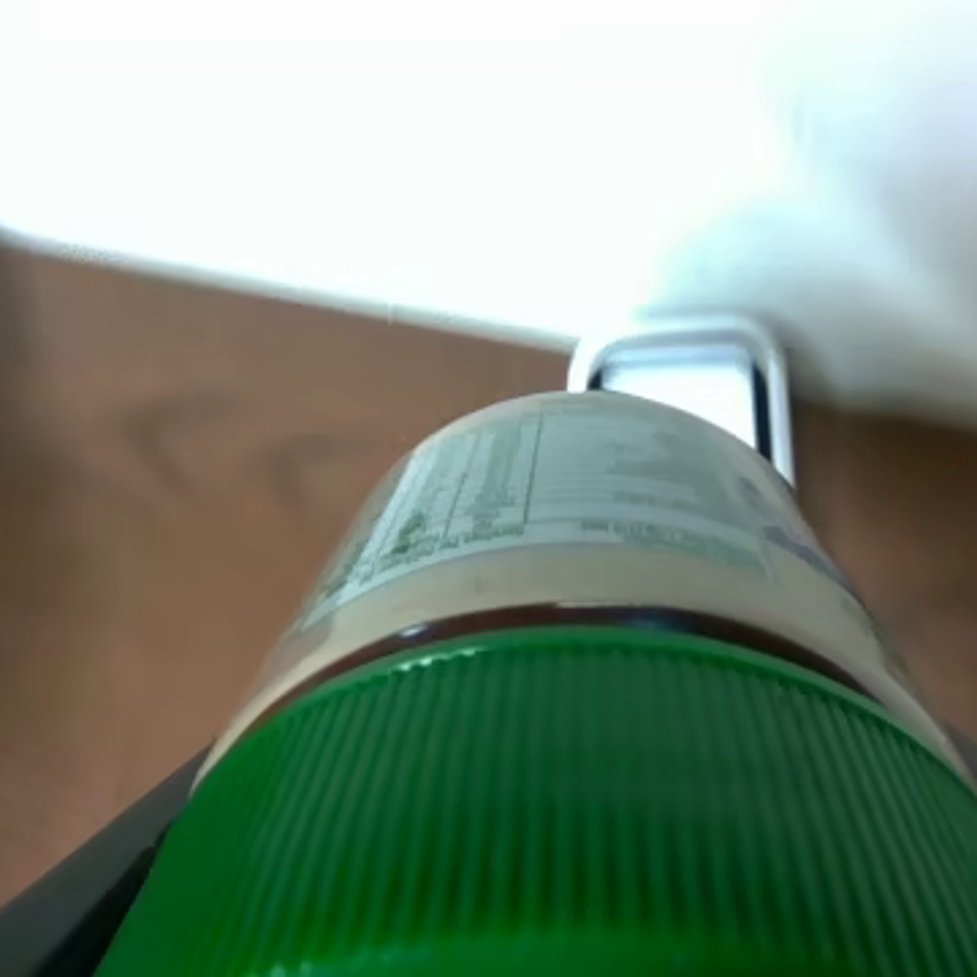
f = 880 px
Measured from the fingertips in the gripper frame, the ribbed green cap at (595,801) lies 0.3 centimeters to the right, 3.0 centimeters up and 2.9 centimeters back.
